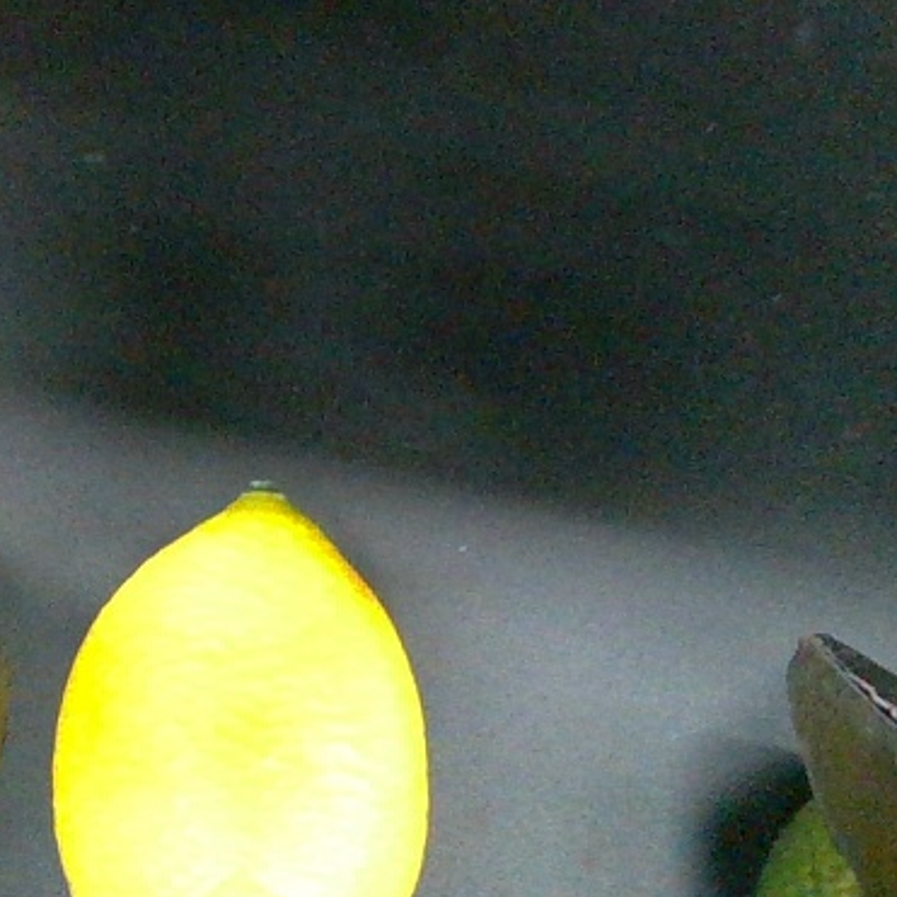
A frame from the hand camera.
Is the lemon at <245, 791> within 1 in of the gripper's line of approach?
nope
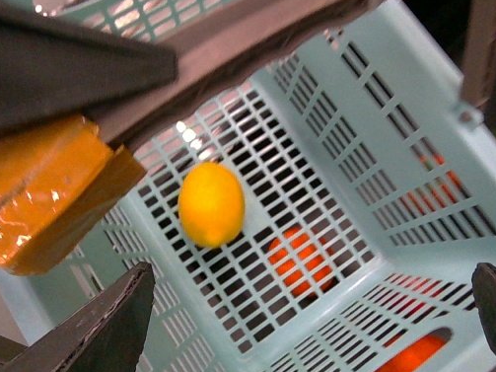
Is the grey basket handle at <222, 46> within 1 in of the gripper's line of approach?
nope
